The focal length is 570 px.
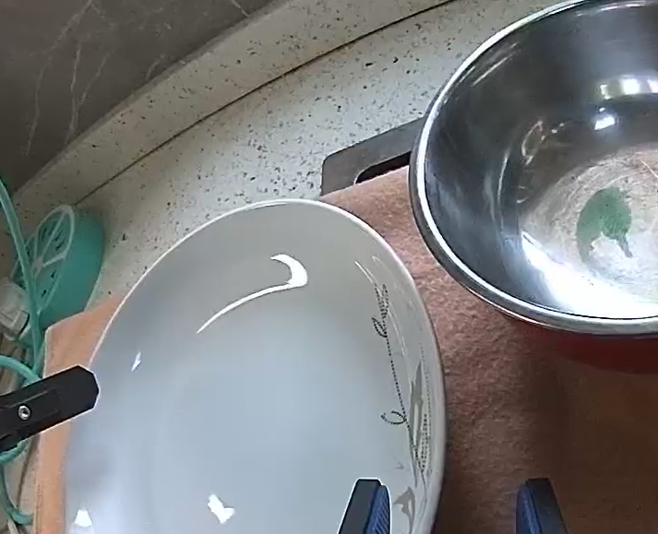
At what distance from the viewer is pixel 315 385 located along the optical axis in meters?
0.20

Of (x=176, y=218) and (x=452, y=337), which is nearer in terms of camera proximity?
(x=452, y=337)

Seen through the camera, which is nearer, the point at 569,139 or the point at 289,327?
the point at 569,139

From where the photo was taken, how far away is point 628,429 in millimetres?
131

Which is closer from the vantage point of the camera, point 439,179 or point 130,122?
point 439,179

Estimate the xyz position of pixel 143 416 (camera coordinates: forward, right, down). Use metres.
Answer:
(0.232, -0.082, 0.061)

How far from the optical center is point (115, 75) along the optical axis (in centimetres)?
38.6

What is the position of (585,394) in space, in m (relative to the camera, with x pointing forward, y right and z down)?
(0.142, 0.070, 0.034)

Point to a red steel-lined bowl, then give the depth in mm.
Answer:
[638,170], 150 mm

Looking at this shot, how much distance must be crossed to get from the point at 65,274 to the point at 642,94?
1.224ft

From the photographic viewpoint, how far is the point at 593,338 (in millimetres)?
97

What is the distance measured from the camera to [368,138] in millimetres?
293

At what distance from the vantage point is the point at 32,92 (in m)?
0.39

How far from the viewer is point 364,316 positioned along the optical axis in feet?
0.64

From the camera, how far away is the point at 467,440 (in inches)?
6.19

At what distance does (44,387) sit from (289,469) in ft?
0.34

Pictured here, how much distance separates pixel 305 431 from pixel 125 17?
0.30 m
